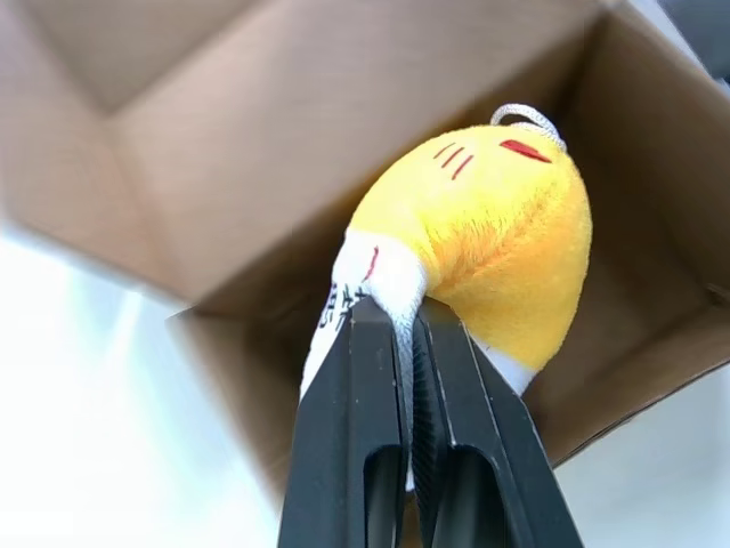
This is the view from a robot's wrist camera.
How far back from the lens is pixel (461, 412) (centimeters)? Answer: roughly 6.3 cm
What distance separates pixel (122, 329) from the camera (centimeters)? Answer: roughly 19.9 cm
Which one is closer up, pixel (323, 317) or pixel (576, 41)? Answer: pixel (323, 317)
